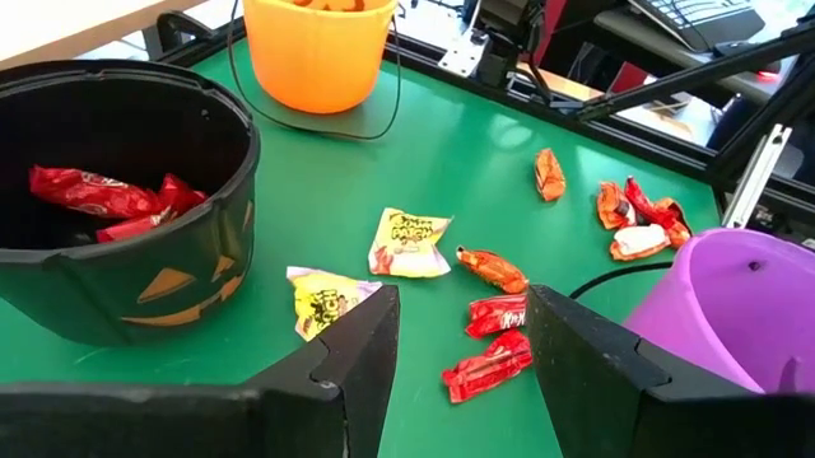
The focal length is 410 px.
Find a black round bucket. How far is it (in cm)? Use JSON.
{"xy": [125, 120], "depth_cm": 30.4}
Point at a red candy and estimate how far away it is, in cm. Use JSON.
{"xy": [481, 370], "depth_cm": 31.5}
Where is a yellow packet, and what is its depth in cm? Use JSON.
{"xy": [403, 255], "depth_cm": 37.4}
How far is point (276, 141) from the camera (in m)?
0.462
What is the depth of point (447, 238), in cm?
41.9
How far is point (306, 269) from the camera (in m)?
0.336
